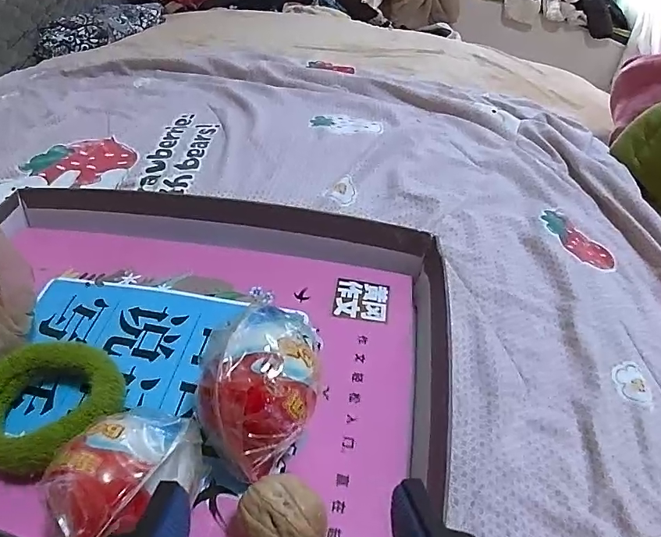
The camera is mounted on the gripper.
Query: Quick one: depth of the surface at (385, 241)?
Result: I'd estimate 0.297m.
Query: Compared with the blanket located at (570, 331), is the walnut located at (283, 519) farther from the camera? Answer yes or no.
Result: No.
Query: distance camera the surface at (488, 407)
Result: I'd say 0.232m.
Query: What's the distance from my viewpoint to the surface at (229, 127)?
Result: Estimated at 0.464m.
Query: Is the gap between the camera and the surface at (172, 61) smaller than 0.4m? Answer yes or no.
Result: No.
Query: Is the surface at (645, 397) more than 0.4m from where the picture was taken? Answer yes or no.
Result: No.
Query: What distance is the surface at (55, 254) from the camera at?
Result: That's 0.288m.
